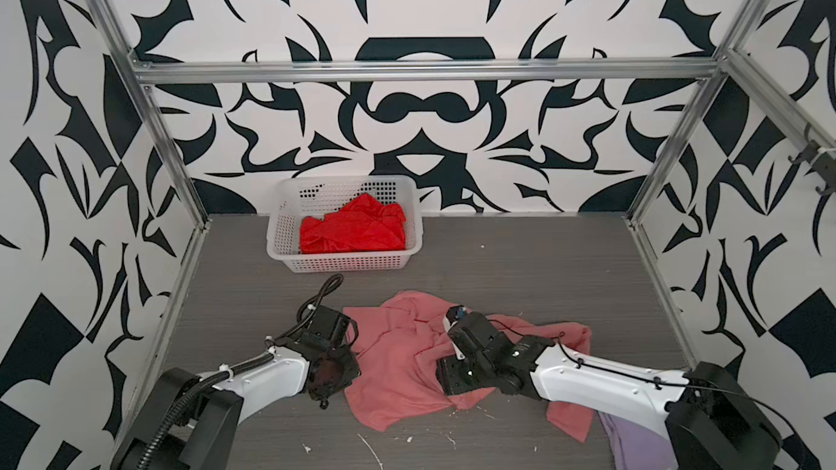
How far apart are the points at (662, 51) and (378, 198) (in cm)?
70.3
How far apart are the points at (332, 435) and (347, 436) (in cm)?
3.0
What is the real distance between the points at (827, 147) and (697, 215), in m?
0.343
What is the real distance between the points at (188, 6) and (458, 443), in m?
0.969
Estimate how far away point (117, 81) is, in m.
0.941
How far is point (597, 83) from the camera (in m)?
1.000
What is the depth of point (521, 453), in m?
0.849
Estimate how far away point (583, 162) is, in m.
1.158
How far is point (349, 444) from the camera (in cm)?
86.3
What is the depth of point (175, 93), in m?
1.022
